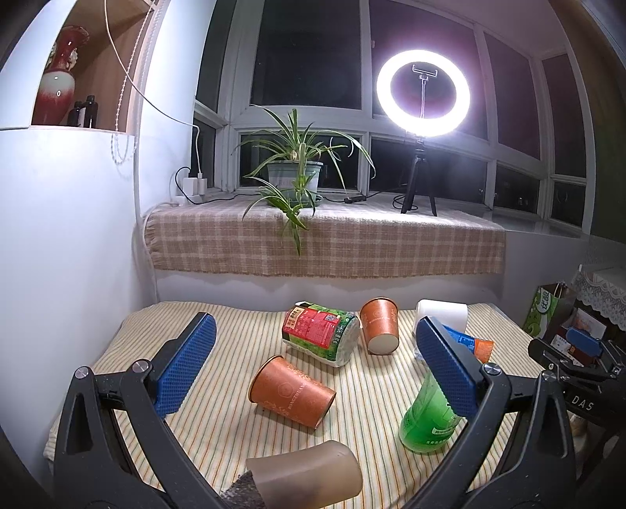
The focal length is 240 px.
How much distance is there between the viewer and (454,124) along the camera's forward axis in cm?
48.5

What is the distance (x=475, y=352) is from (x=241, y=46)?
1.52 meters

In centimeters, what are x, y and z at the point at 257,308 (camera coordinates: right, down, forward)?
(-13.0, 13.9, 53.0)

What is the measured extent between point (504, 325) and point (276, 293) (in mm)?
535

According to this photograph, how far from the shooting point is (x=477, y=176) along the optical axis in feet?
4.02

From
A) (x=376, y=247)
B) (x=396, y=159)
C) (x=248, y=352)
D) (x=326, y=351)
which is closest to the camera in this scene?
(x=326, y=351)

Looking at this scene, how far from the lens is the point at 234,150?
1.09m

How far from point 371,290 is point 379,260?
0.236ft

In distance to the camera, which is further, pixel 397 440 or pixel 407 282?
pixel 407 282

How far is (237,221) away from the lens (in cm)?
47.3

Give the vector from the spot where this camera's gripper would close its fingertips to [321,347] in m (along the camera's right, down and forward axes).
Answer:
(0.011, 0.098, 0.174)

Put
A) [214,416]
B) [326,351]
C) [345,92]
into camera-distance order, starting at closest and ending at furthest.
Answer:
[214,416] → [326,351] → [345,92]

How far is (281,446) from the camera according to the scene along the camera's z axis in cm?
19.6

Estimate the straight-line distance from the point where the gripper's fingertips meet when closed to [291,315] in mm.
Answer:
227

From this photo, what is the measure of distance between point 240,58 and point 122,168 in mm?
998

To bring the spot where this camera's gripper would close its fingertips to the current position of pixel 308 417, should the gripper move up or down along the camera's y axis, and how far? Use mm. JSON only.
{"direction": "down", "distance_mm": 143}

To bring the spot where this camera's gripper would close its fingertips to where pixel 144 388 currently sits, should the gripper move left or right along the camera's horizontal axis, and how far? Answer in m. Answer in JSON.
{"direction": "left", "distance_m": 0.051}

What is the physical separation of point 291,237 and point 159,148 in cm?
44.1

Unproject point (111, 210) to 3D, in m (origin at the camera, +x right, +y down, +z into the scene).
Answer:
(-0.420, -0.077, 0.364)

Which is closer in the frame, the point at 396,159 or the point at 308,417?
the point at 308,417

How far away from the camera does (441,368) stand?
77mm

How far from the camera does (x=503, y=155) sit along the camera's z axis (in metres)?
1.14

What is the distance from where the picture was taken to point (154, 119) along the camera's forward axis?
45.1 cm

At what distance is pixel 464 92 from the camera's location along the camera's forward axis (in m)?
0.44

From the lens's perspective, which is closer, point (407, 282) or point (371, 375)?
point (371, 375)

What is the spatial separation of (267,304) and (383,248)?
0.28 metres

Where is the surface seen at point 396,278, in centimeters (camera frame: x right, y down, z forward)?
(18.7, 6.9, 52.5)
